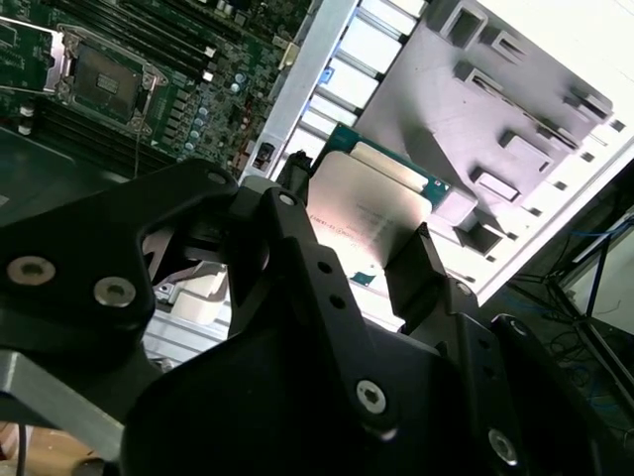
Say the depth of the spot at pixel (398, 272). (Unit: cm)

14.8 centimetres

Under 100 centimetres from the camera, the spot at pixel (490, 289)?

yes

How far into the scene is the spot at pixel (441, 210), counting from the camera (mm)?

303 millimetres

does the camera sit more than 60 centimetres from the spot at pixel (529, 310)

yes

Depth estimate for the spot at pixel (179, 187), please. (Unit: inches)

3.9 inches

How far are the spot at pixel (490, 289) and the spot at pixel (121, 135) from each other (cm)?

49.0 centimetres

